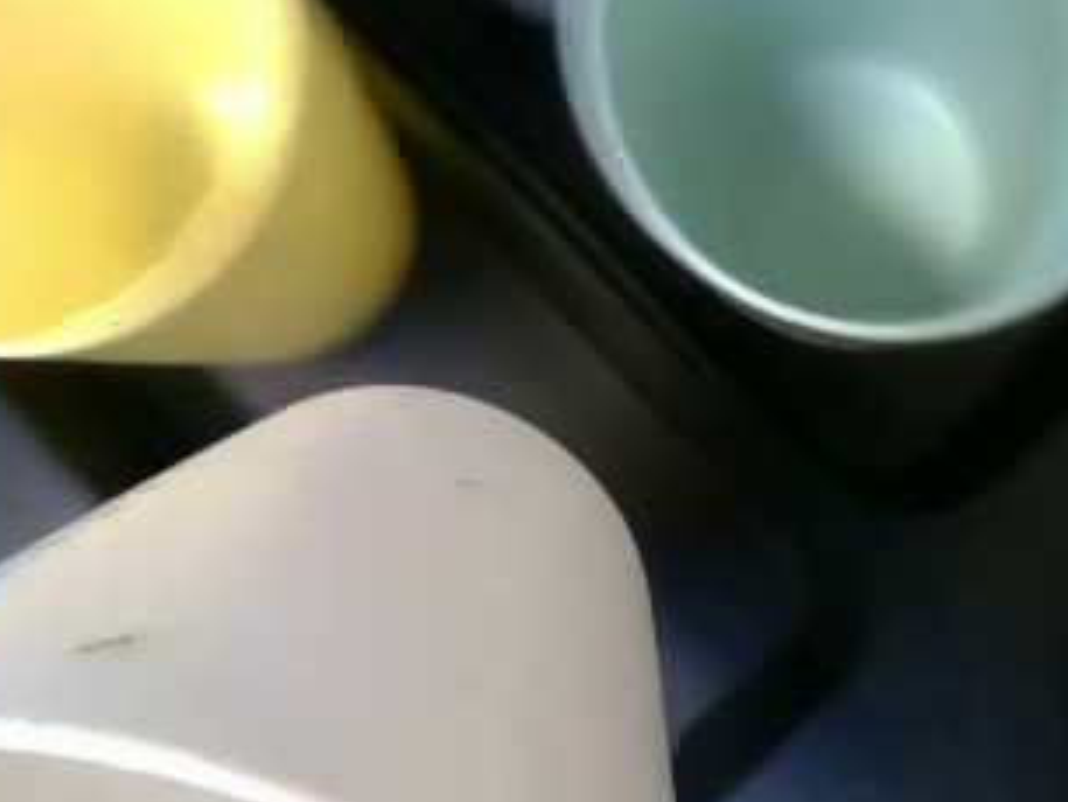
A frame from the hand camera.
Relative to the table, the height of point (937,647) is 0.0 centimetres.
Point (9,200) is 5.3 centimetres above the table.
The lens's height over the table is 21.8 centimetres.
